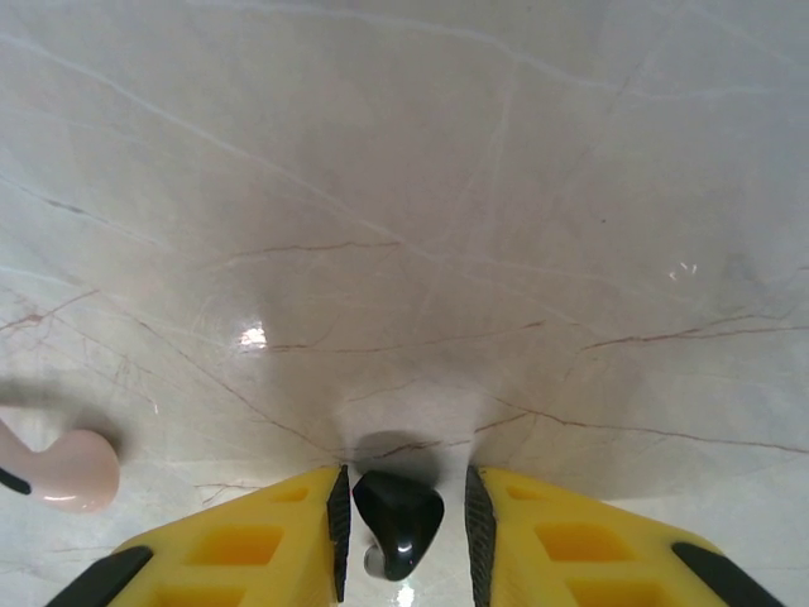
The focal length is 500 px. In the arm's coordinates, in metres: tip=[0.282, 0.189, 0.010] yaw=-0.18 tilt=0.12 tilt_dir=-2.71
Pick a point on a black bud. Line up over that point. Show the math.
Black bud: pixel (398, 525)
Spot straight below the gripper: (406, 492)
Offset right in the picture ≈ -0.001 m
Offset up in the picture ≈ 0.000 m
Picture right, in the arm's axes = (cos(yaw), sin(yaw)) = (cos(-0.18), sin(-0.18)) = (0.984, -0.179)
Picture up, in the arm's axes = (-sin(yaw), cos(yaw)) = (0.179, 0.984)
Move = offset right × picture right + offset up × picture up = -0.001 × (0.984, -0.179) + 0.000 × (0.179, 0.984) = (-0.001, 0.000) m
New position = tip + move = (0.282, 0.189) + (-0.001, 0.000) = (0.281, 0.189) m
Length of the move = √((-0.001)² + 0.000²) = 0.001 m
Lined up before moving (within 0.02 m)? 0.001 < 0.02, so yes
